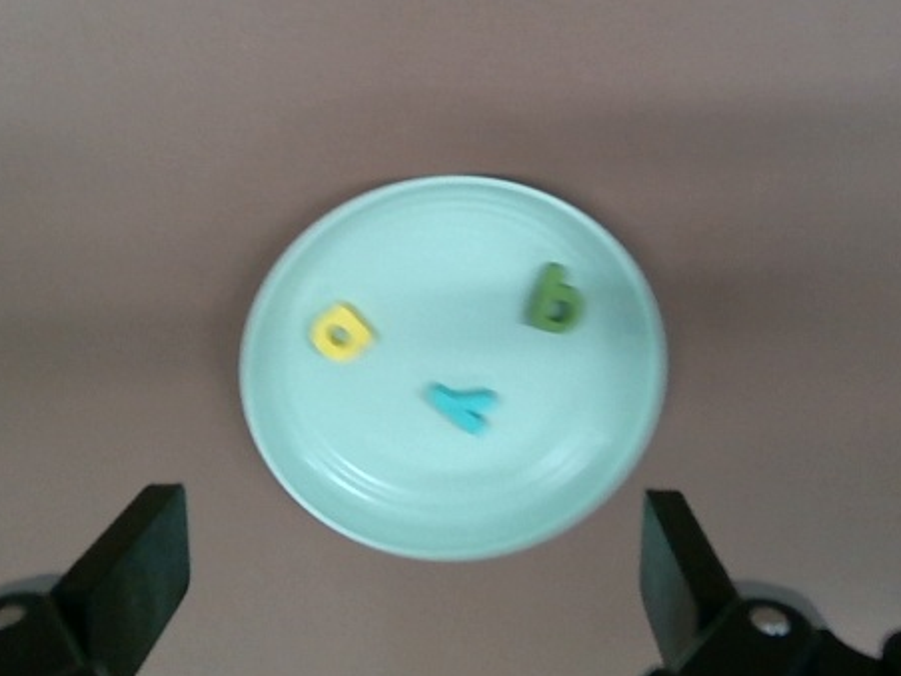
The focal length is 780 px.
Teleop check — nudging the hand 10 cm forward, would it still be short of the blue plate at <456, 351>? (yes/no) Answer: yes
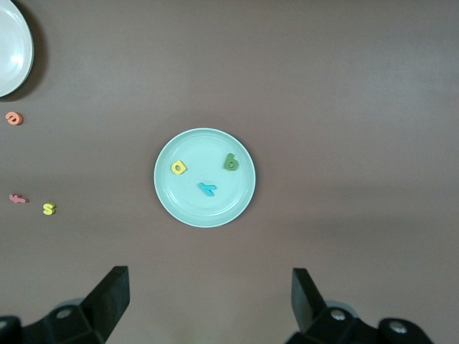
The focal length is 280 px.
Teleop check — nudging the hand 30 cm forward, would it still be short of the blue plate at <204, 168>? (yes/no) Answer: yes
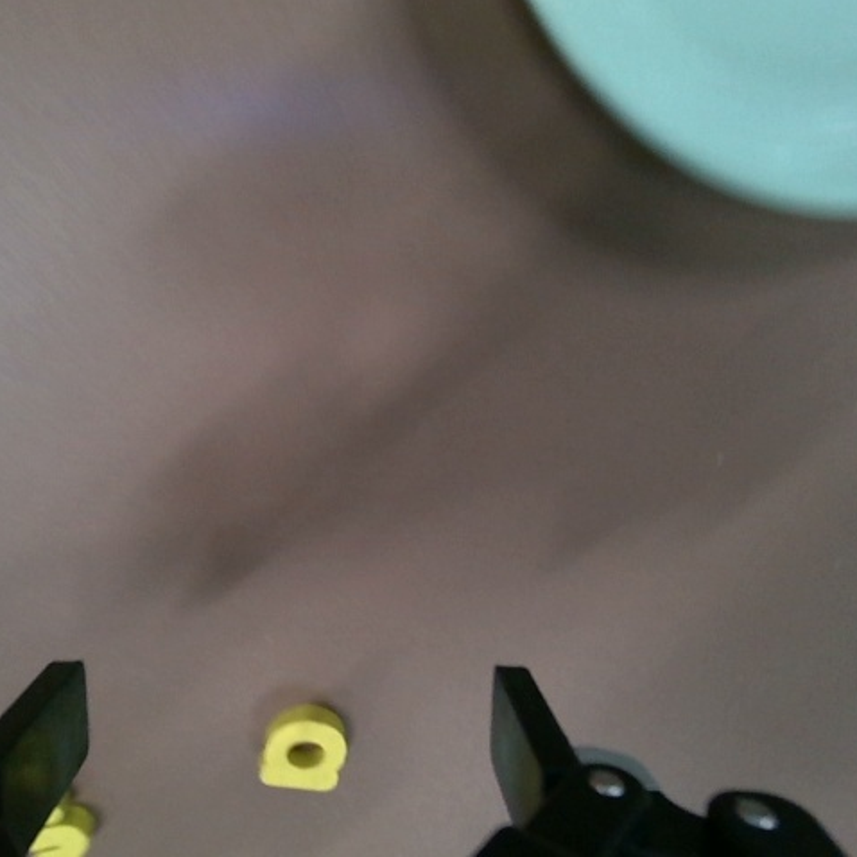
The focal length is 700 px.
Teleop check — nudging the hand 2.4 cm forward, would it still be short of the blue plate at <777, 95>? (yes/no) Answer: no
